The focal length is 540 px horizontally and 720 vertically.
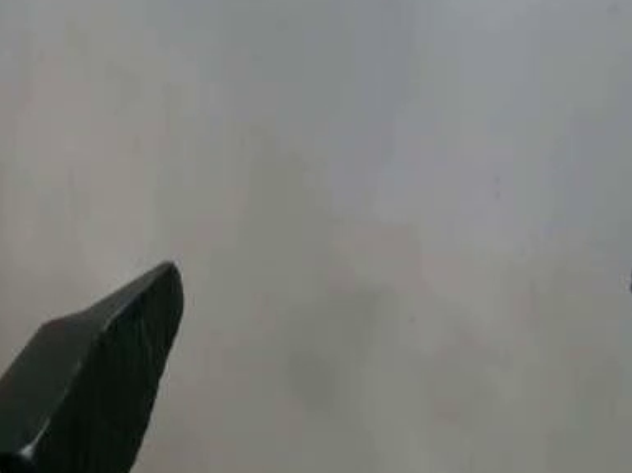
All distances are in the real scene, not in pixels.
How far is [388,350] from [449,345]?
4.7 centimetres

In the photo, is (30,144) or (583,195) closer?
(583,195)

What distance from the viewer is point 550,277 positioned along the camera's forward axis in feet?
1.092

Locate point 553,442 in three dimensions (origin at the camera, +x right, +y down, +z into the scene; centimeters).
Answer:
(16.4, 10.7, 35.5)

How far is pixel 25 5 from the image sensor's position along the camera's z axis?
19.51 inches

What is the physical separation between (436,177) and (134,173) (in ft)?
0.886

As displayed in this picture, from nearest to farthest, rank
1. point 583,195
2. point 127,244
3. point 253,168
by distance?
1. point 583,195
2. point 253,168
3. point 127,244

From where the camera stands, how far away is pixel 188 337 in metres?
0.494

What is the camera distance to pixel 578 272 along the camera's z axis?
0.324 m

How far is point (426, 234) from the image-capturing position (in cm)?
36.6

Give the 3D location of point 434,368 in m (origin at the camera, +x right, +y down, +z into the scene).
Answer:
(0.086, 0.073, 0.385)

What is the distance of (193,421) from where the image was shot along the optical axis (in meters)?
0.518

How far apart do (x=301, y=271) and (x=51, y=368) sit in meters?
0.338

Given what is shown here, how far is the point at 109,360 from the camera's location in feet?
0.298

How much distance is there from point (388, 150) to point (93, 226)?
1.002 ft

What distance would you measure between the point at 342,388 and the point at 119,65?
273 millimetres

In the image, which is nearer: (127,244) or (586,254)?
(586,254)

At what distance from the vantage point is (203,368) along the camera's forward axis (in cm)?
49.4

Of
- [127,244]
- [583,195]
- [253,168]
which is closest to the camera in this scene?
[583,195]

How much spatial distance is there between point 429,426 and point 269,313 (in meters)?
0.146

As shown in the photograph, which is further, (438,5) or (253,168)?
(253,168)

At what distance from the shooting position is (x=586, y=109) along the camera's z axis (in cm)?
30.3

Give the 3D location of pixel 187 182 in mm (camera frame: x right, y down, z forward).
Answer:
(-107, -33, 454)
